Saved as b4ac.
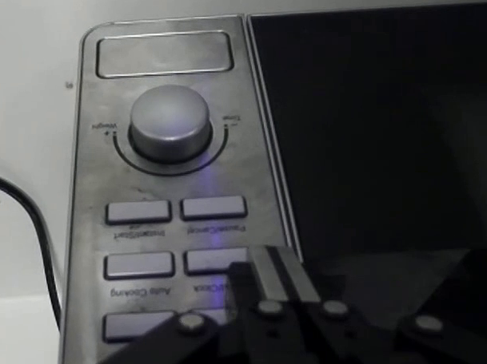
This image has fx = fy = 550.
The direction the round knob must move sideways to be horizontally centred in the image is right.
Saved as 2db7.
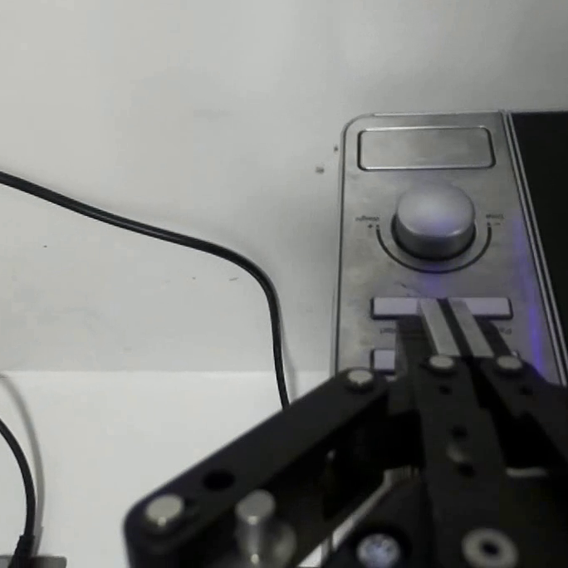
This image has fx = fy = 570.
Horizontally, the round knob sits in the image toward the right.
